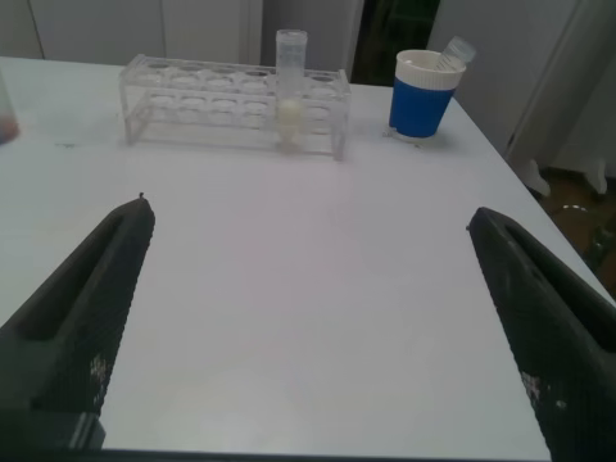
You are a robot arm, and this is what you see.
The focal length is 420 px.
depth to point 80,146 ... 430 millimeters.
nearer item, point 520,75 vs point 21,370 ... Point 21,370.
closest to lens, point 530,152 or point 39,45 ... Point 39,45.
closer: point 452,295 or point 371,98 ... Point 452,295.
